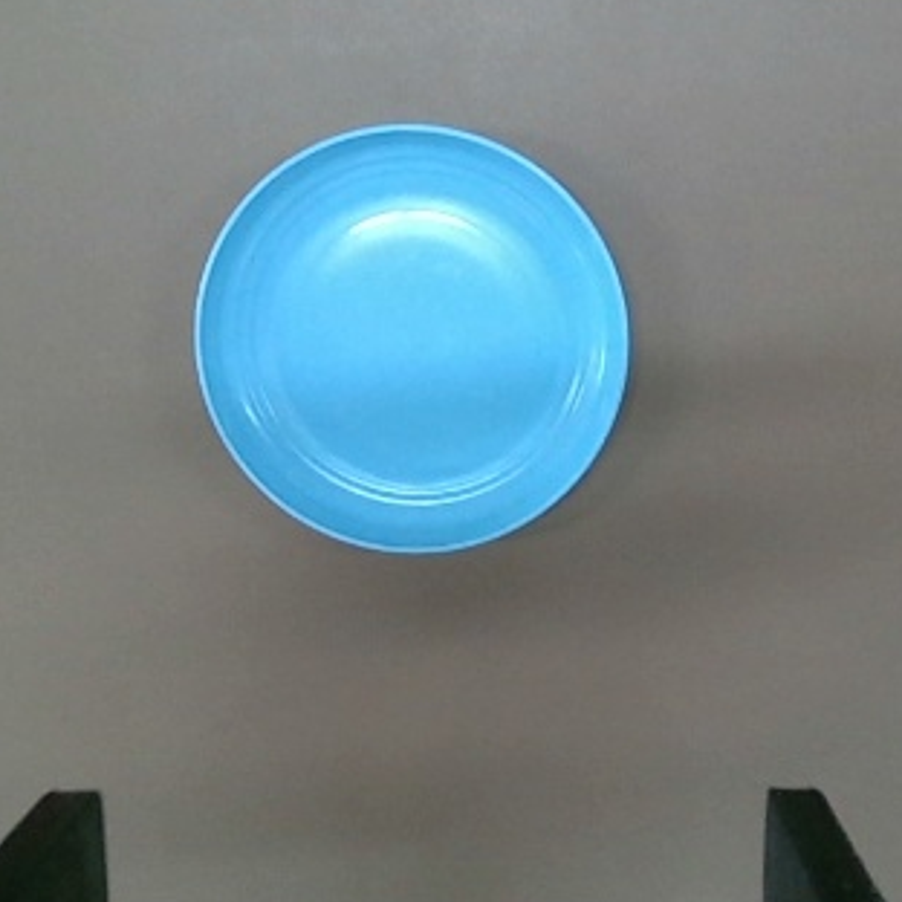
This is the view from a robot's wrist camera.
**Question:** Tell me the width of the blue plate located at [414, 313] in the real world.
(1) 19.7 centimeters (2) 39.4 centimeters
**Answer:** (1)

**Question:** Estimate the distance between the camera and the blue plate located at [414, 313].
(1) 28.0 centimeters (2) 52.3 centimeters
**Answer:** (2)

